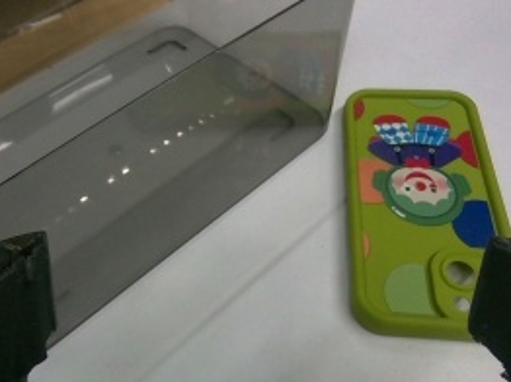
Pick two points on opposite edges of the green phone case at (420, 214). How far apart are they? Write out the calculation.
Physical size: about 7.6 cm
Opposite edges: (348, 214), (504, 214)
Size in the image = 504 - 348 = 156 px
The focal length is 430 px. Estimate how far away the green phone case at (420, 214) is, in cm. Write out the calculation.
Distance from the camera = focal length * physical size / size in the image = 430 * 7.6 / 156 = 20.9 cm
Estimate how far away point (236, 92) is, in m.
0.174
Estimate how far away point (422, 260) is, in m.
0.198
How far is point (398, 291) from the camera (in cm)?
19.1
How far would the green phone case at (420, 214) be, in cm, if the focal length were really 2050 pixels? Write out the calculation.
Distance from the camera = focal length * physical size / size in the image = 2050 * 7.6 / 156 = 99.9 cm
